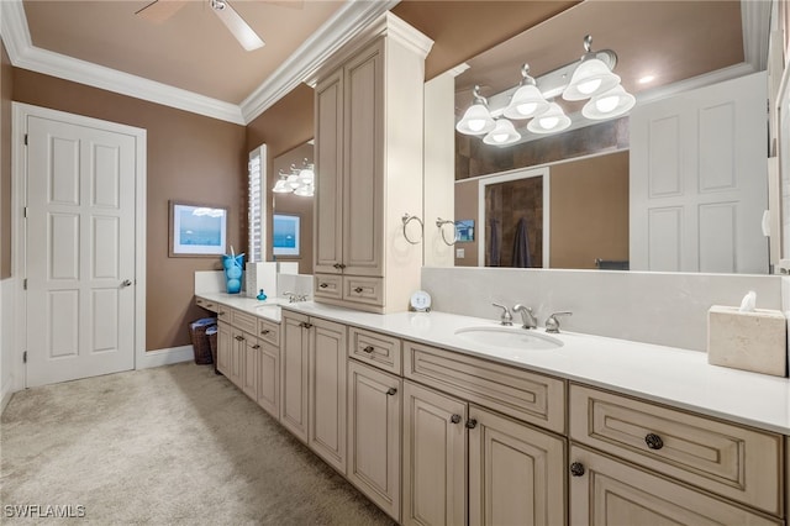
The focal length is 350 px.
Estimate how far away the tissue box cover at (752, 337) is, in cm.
98.8
